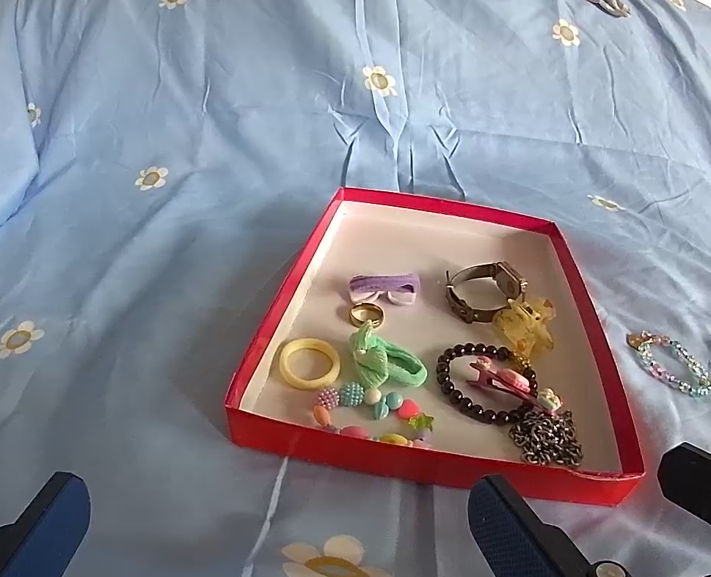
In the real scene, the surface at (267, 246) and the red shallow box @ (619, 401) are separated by 30.5 cm, point to point.
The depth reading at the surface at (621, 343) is 29.6 cm.
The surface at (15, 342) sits 29.4 cm from the camera.
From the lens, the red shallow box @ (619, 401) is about 22.2 cm away.
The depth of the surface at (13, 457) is 19.7 cm.
